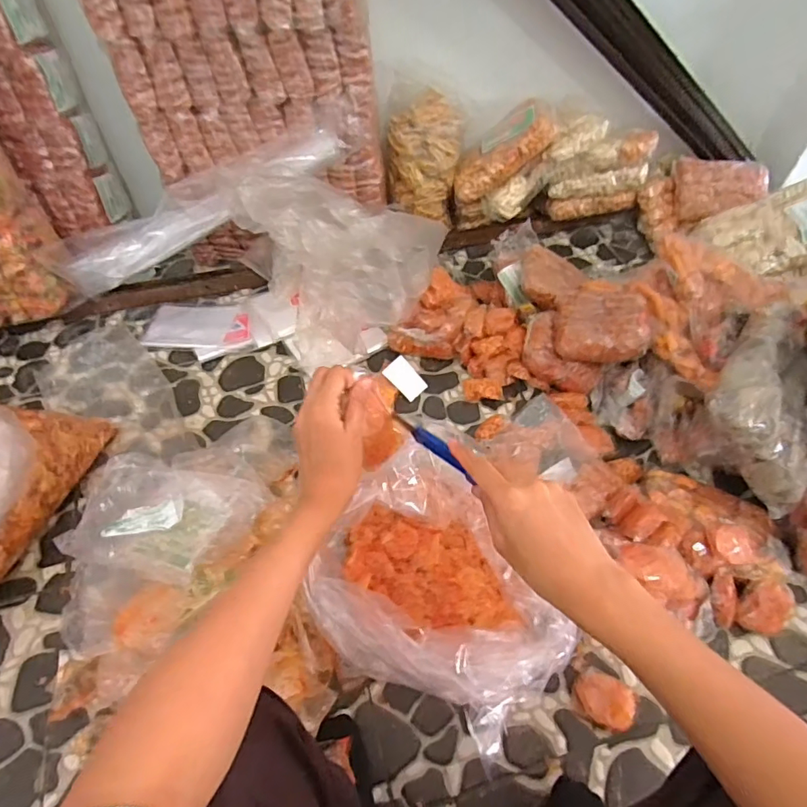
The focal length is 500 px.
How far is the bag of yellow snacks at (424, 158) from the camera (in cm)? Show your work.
Edges: (432, 88), (414, 215)
True span ≈ 29.0 cm
Span in pixels = √((432 − 414)² + (215 − 88)²) = 128 px
Depth = focal length × true span / span in pixels = 500 × 29.0 / 128 = 113.3 cm
